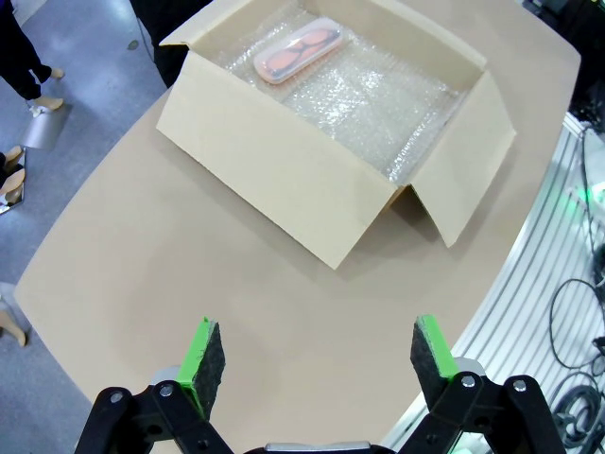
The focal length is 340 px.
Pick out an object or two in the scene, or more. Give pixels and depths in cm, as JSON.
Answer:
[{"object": "pink case", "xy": [298, 49], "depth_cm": 49.7}, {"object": "box", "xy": [330, 142], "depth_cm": 38.2}]

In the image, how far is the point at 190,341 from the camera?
0.428 m

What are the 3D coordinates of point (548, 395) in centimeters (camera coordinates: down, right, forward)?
(34.7, 52.3, 53.2)

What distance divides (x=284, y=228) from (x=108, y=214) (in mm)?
277

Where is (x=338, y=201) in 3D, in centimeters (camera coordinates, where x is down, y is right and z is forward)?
(-3.5, 4.3, 39.7)

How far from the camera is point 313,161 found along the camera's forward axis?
39.6 cm

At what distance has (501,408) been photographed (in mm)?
81

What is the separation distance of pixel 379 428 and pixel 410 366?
0.316 feet

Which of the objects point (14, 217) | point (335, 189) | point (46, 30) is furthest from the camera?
point (46, 30)

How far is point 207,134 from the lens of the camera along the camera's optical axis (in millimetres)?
442

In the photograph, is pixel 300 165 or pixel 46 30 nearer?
pixel 300 165

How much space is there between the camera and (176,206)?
47.1 centimetres

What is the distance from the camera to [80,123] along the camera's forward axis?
143.7 cm

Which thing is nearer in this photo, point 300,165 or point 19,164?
point 300,165

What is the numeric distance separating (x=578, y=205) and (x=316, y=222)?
0.681 m

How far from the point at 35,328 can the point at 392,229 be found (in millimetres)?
584

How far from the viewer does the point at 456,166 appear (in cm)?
39.3

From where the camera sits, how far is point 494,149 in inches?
17.13
